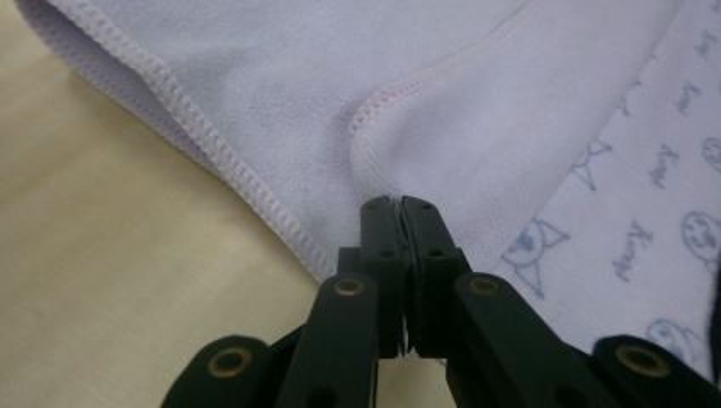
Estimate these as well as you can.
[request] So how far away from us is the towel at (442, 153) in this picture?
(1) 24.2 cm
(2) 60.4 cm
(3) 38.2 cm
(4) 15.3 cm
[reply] (4) 15.3 cm
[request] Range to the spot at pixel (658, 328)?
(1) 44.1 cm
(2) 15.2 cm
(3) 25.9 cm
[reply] (2) 15.2 cm
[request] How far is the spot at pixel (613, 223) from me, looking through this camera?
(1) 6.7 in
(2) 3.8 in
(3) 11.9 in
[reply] (1) 6.7 in
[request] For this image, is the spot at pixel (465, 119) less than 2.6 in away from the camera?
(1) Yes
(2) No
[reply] (2) No
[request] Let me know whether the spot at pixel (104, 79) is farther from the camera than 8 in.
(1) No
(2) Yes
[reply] (1) No
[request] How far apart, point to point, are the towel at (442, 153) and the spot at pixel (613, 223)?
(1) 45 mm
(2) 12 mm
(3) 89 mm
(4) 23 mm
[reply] (3) 89 mm
